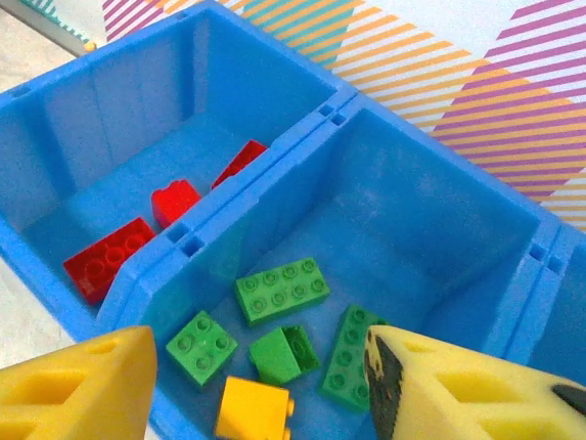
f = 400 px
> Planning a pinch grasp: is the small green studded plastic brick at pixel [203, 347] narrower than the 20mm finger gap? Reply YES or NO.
NO
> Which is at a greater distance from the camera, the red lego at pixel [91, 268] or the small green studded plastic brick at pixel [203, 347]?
the red lego
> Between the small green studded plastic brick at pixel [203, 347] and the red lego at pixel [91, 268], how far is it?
3.9in
